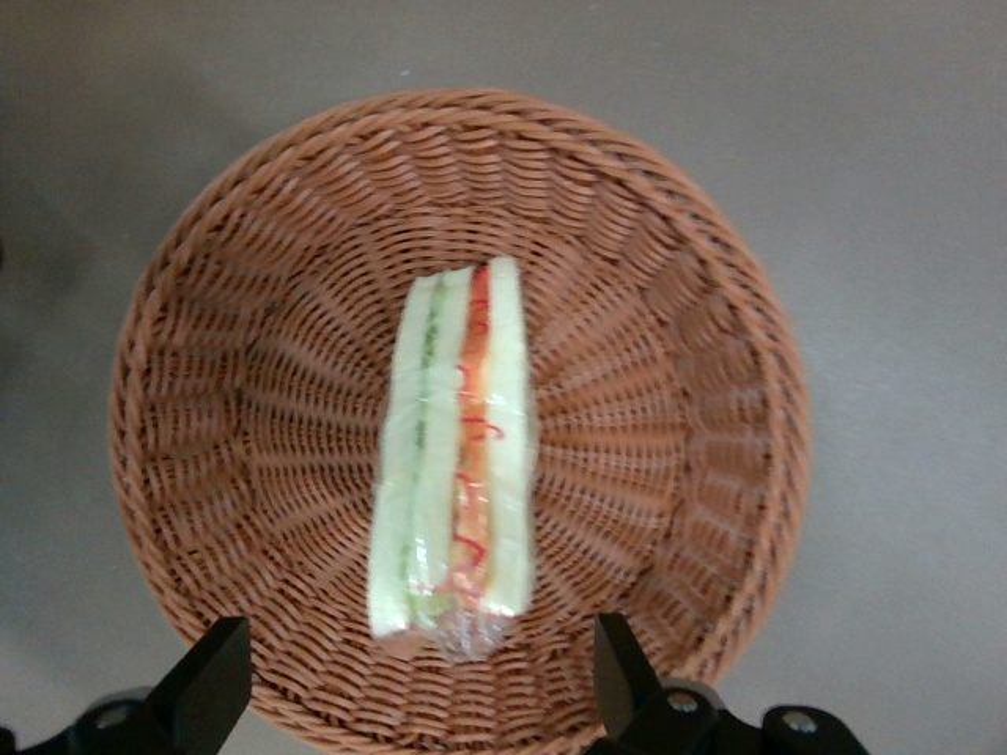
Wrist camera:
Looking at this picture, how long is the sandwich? 15.3 cm
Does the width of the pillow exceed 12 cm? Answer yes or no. Not in this picture
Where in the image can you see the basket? [222, 362]
